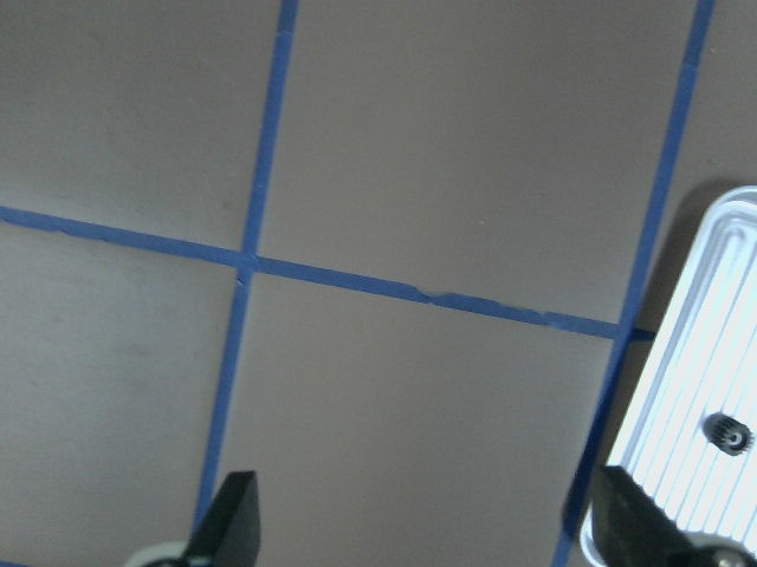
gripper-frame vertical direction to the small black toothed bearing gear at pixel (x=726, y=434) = down
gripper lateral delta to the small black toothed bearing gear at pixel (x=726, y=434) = right by 20 cm
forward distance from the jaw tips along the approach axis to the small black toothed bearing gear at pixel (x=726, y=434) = 18 cm
